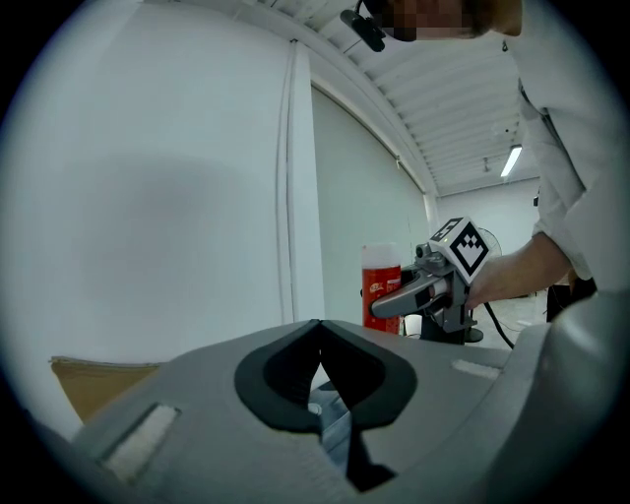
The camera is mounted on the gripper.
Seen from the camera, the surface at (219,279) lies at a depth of 0.276 m.
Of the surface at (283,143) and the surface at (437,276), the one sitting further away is the surface at (283,143).
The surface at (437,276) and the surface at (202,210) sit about 0.430 m from each other.
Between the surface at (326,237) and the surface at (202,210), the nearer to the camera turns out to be the surface at (202,210).
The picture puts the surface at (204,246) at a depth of 0.263 m.
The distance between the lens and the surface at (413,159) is 2.003 m.
